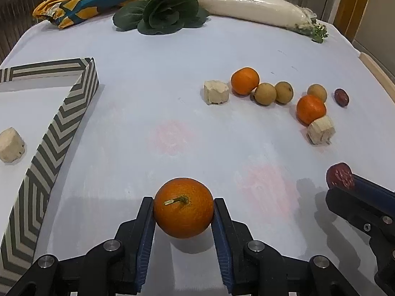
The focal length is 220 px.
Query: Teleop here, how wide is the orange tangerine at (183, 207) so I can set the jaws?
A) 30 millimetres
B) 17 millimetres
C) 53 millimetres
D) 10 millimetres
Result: A
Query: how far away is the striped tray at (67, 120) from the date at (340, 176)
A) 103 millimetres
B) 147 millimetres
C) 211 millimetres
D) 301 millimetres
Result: C
